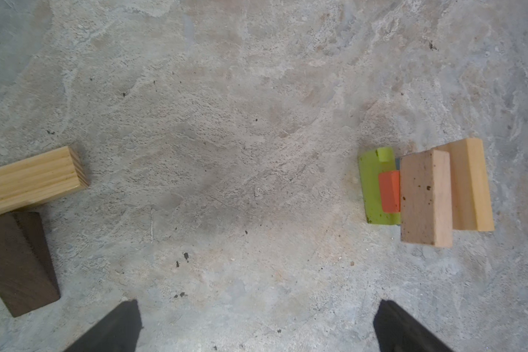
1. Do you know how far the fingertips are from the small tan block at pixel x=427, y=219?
134 millimeters
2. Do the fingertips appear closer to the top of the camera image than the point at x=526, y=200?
no
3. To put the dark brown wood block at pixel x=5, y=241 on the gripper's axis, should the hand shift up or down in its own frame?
down
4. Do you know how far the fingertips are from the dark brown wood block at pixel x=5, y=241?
171 millimeters
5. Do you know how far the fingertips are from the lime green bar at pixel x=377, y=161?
167 millimeters
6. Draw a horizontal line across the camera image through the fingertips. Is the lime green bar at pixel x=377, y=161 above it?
yes
